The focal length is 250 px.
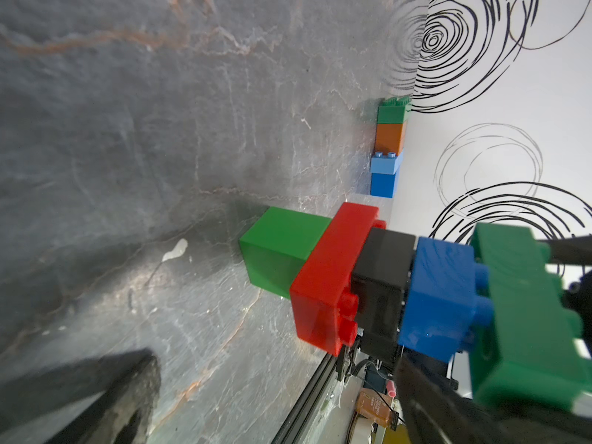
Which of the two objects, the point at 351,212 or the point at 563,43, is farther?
the point at 563,43

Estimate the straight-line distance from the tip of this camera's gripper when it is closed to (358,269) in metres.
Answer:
0.047

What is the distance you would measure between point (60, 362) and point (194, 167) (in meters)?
0.069

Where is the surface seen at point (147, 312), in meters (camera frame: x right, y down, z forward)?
(-0.053, 0.031, 0.084)

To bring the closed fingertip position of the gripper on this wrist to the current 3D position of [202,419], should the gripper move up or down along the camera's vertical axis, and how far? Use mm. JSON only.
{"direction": "down", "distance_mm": 43}

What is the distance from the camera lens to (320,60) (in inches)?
6.69

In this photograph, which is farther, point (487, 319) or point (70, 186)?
point (487, 319)

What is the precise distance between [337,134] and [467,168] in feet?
1.799

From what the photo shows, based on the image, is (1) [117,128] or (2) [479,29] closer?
(1) [117,128]

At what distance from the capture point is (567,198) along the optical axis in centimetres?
56.5

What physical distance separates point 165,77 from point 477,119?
720mm

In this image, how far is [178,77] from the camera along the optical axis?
0.264ft

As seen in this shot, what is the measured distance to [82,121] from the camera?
0.194ft

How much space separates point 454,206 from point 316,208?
0.574 metres

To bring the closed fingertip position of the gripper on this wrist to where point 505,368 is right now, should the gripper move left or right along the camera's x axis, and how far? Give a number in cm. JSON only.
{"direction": "right", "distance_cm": 7.0}

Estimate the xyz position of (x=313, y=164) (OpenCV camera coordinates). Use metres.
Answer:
(0.012, -0.040, 0.187)

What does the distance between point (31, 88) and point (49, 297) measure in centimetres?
4.7

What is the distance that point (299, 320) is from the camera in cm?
10.3

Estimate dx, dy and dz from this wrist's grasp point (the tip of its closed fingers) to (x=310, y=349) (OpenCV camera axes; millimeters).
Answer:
(23, 75, 169)

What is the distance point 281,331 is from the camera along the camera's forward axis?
7.45 inches

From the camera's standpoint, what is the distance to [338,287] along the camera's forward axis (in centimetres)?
9.5

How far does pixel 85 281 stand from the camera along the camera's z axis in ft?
0.214

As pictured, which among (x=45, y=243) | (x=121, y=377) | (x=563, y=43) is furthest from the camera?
(x=563, y=43)

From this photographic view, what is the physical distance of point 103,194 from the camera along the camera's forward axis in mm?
66

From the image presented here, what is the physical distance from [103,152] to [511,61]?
2.556 feet

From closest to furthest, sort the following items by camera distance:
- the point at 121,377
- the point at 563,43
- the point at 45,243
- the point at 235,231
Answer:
the point at 45,243
the point at 121,377
the point at 235,231
the point at 563,43

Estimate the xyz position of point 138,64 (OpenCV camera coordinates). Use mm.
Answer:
(-46, -43, 69)
